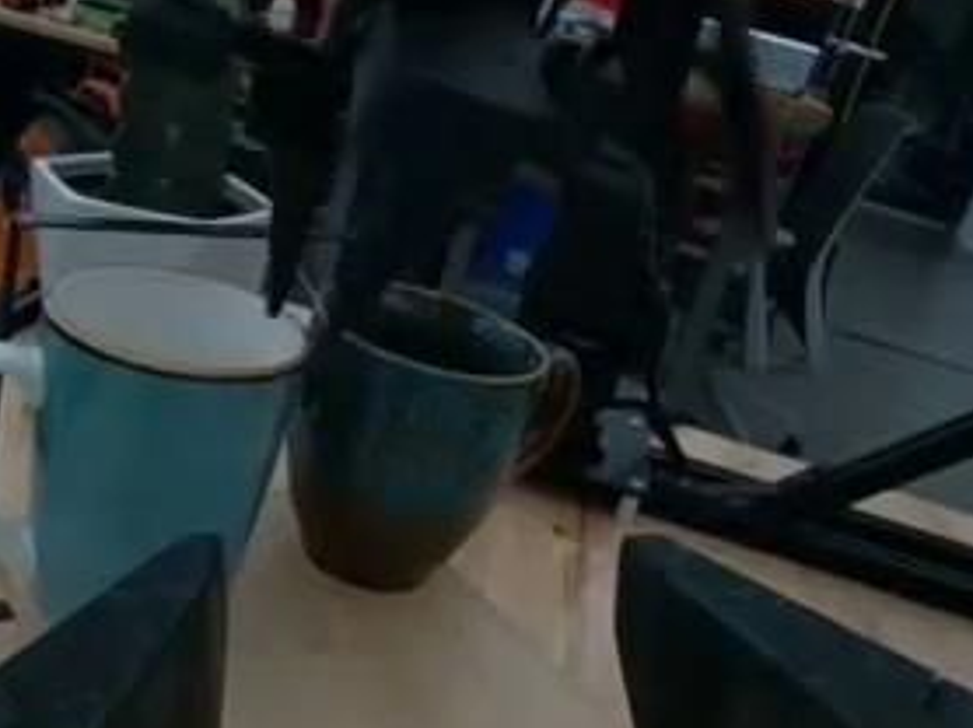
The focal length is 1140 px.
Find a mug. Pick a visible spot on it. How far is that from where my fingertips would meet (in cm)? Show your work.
Where the fingertips would meet: at (441, 596), depth ≈ 11.0 cm
Mug: at (442, 393), depth ≈ 43.1 cm
Forward = object depth − fingertip depth = 43.1 − 11.0 = 32.1 cm
Right of the fingertips ≈ 3.0 cm
Down from the fingertips ≈ -2.1 cm
Total distance = √(forward² + right² + down²) = √(32.1² + 3.0² + (-2.1)²) = 32.3 cm
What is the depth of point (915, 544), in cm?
71.0
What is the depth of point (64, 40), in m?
2.604
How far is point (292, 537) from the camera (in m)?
0.508
